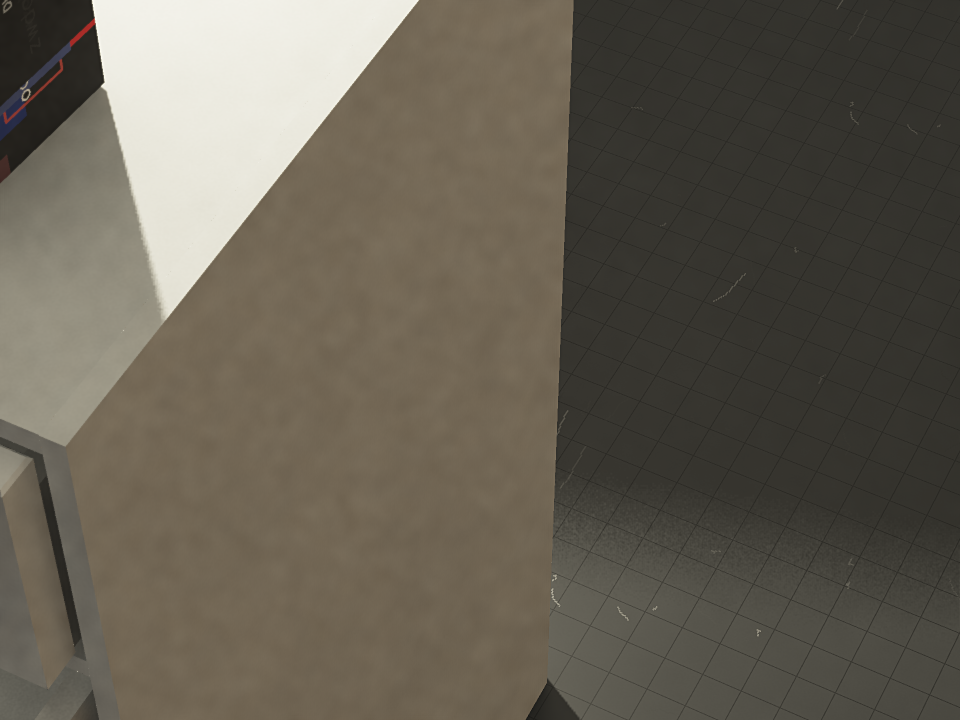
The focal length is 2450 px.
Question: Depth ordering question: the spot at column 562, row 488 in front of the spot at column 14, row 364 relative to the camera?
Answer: No.

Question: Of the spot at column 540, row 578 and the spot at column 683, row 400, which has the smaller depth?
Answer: Should be the spot at column 540, row 578.

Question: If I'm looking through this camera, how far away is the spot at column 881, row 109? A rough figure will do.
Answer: Its depth is about 123 centimeters.

